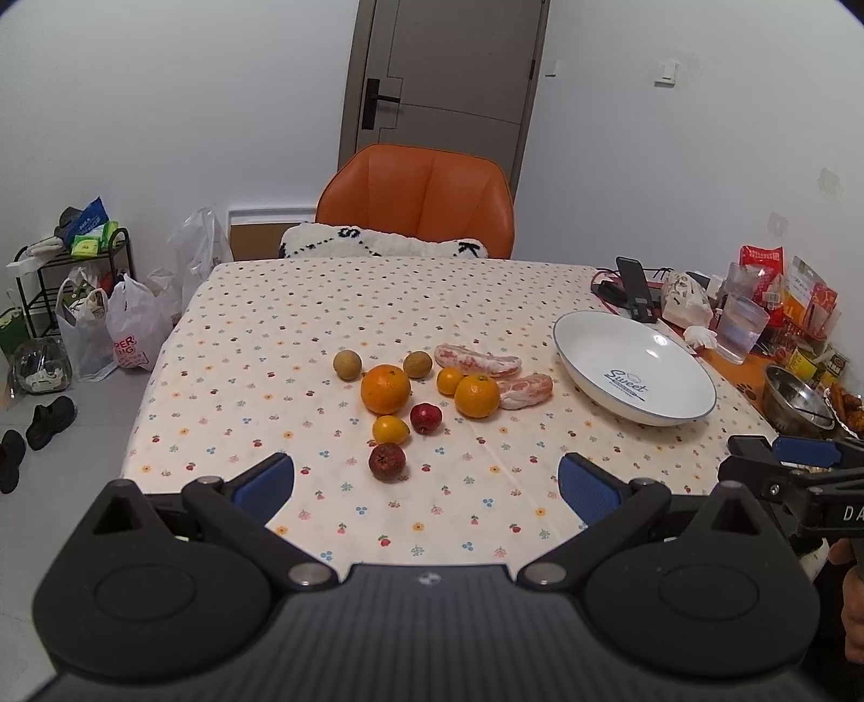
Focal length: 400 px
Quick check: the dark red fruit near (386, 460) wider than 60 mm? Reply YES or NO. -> NO.
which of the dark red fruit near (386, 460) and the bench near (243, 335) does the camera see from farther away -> The bench.
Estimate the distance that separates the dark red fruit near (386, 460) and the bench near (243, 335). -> 0.238 m.
